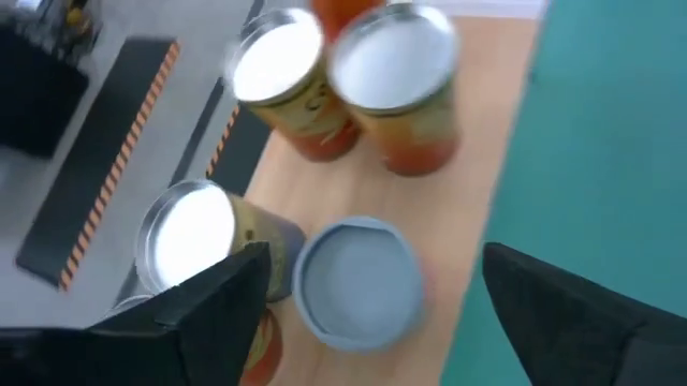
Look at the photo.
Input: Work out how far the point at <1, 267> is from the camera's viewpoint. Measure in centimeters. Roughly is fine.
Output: 190 cm.
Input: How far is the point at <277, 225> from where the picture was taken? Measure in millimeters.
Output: 235 mm.
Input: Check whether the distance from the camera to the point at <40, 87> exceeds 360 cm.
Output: Nope.
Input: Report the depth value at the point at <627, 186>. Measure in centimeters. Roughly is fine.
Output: 34 cm.
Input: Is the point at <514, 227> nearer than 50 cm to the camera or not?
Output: Yep.
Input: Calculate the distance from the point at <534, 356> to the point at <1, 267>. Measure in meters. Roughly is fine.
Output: 2.68 m.
